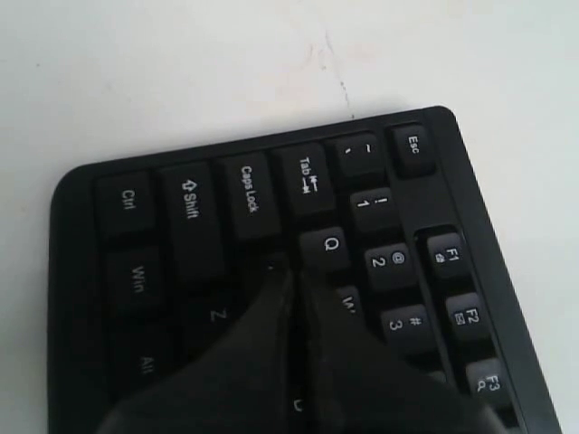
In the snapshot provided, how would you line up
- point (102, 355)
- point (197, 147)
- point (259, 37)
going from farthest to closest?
point (259, 37) > point (197, 147) > point (102, 355)

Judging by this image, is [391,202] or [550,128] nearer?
[391,202]

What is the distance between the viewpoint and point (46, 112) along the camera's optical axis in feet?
0.541

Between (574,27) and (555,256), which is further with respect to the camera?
(574,27)

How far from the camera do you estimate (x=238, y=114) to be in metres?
0.173

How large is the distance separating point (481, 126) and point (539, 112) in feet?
0.088

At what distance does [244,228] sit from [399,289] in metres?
0.051

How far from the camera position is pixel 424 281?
0.456 ft

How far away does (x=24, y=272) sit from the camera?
14.8cm

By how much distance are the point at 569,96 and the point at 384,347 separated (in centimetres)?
16.7

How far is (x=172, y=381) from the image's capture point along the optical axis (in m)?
0.064

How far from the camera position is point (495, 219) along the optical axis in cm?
17.1

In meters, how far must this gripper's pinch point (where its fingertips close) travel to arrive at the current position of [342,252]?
0.030

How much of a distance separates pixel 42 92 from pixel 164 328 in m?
0.102

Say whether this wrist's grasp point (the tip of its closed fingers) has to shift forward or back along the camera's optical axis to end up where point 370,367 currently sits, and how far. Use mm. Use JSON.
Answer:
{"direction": "back", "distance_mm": 52}

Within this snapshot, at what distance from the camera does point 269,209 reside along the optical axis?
14.2cm

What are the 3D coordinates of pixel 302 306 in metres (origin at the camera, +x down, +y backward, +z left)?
(0.023, -0.096, -0.003)

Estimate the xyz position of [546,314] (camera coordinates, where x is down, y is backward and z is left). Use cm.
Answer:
(4.2, -16.3, -9.3)

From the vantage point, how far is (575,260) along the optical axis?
0.170 metres

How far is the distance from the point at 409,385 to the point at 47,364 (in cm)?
11.5

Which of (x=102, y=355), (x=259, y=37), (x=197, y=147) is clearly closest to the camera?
(x=102, y=355)

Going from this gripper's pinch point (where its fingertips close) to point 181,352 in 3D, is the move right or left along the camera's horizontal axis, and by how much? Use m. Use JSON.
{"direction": "left", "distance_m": 0.032}

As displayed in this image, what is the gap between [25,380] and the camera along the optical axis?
139 mm

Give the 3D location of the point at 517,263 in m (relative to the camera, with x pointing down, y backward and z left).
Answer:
(0.024, -0.167, -0.085)

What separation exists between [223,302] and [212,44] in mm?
105

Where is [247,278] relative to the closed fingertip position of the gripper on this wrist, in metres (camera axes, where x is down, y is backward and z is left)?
(-0.010, -0.015, 0.014)

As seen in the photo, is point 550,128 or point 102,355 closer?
point 102,355
